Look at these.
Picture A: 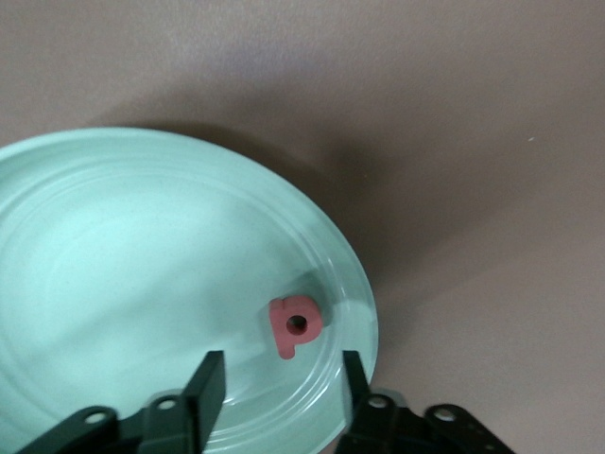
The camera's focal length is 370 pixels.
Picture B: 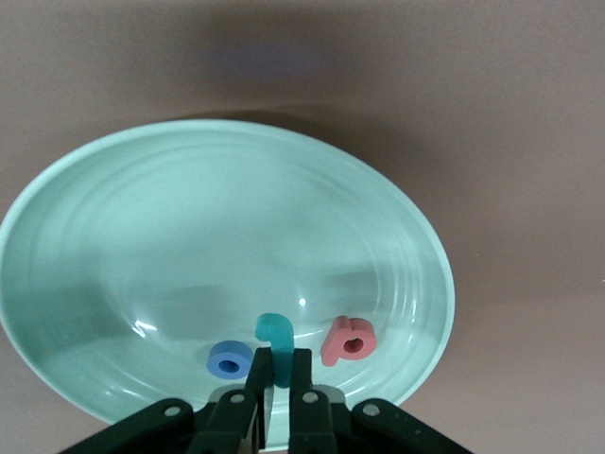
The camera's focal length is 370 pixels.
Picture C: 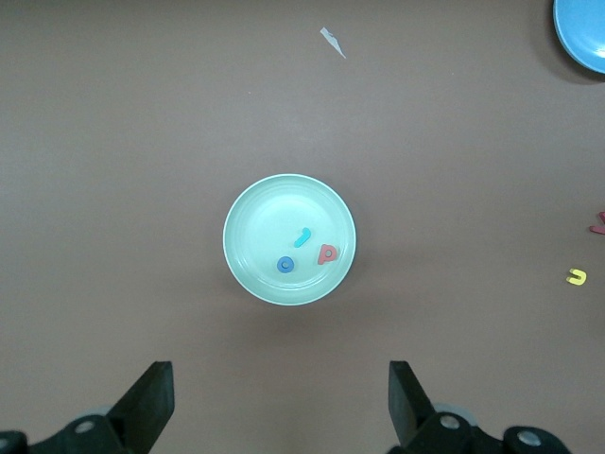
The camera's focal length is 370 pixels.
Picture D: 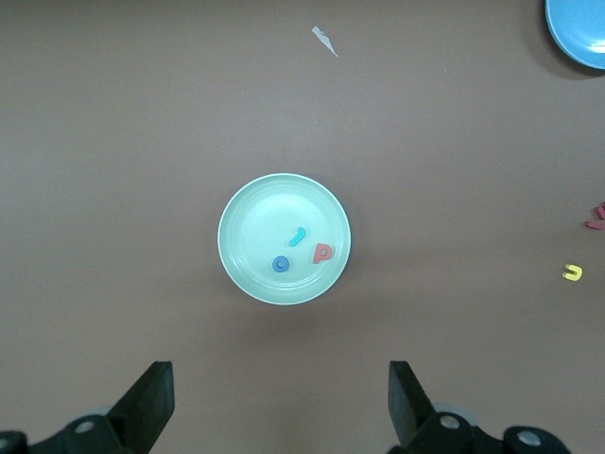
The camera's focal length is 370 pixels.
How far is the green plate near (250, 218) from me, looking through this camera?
It's roughly 56.2 cm from the lens.

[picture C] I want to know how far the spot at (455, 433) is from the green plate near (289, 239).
The distance is about 47.3 cm.

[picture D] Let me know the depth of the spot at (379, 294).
The camera is 58.0 cm from the spot at (379, 294).

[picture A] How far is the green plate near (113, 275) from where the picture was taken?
It's roughly 16.8 cm from the lens.

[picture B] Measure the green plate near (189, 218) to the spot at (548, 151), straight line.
Just about 15.5 cm.

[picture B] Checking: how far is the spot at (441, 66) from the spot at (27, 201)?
My estimate is 15.7 cm.

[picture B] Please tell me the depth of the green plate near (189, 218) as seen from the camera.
I'd estimate 15.8 cm.

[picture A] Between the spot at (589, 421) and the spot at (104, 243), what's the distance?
roughly 30.5 cm

